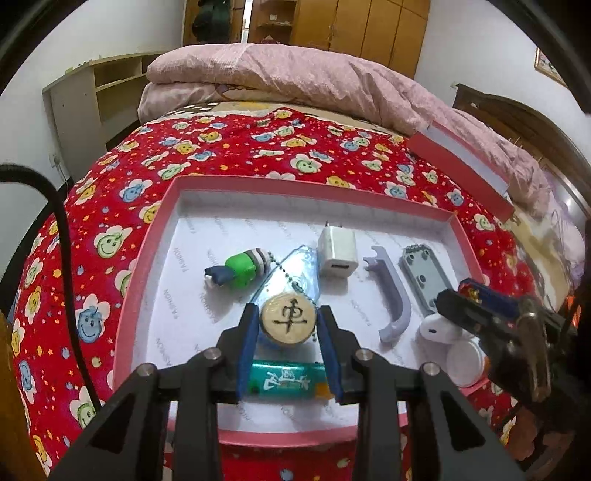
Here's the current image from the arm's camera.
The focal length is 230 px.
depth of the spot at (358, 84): 533 millimetres
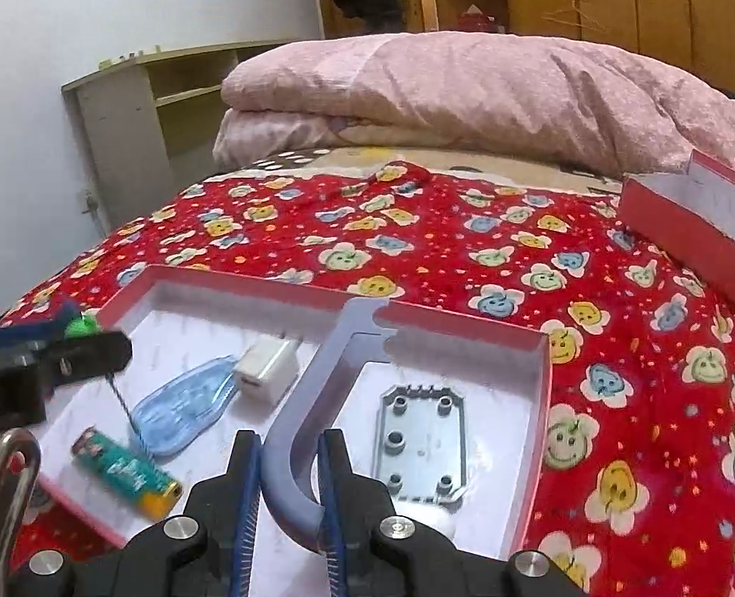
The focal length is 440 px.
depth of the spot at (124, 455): 201 millimetres
